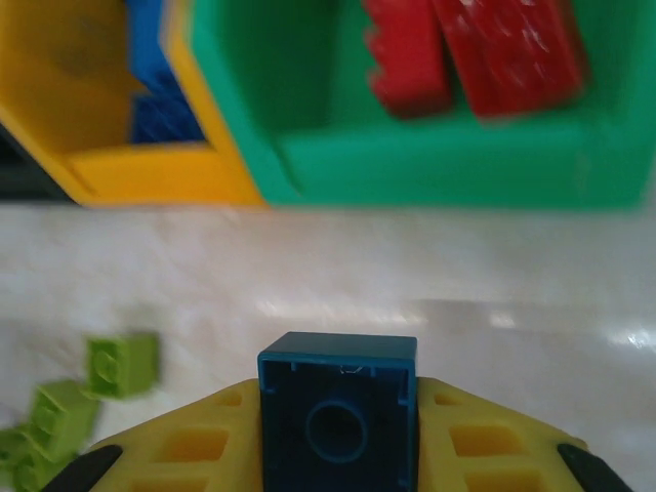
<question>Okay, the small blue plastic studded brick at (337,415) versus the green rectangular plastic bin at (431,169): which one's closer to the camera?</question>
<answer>the small blue plastic studded brick</answer>
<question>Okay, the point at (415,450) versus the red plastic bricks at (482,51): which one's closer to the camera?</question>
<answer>the point at (415,450)</answer>
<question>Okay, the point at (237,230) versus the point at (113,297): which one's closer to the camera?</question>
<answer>the point at (237,230)</answer>
